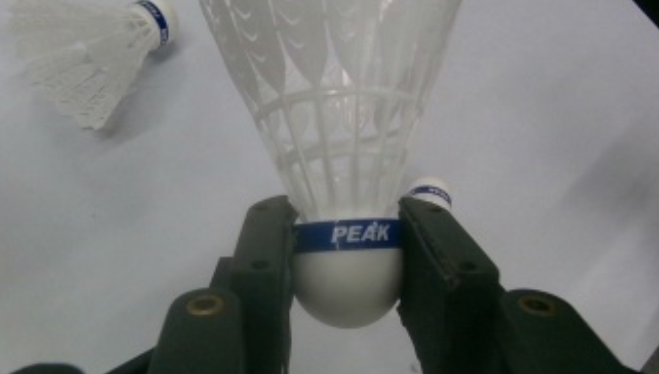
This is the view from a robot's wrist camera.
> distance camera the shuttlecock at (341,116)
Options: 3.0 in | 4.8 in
3.0 in
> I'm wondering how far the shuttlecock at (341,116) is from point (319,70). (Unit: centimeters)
0.8 cm.
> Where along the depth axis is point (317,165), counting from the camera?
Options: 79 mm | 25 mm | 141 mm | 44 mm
79 mm
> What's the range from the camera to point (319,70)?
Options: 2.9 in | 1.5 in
2.9 in
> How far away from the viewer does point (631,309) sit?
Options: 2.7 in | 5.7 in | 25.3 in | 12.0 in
12.0 in
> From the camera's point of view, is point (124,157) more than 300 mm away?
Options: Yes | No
No
